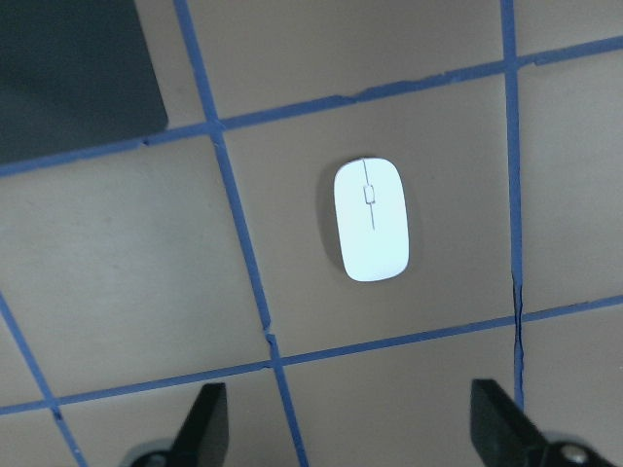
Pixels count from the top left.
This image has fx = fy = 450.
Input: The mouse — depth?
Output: around 0.375 metres
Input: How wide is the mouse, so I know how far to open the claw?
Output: around 0.059 metres
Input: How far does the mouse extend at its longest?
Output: around 0.110 metres
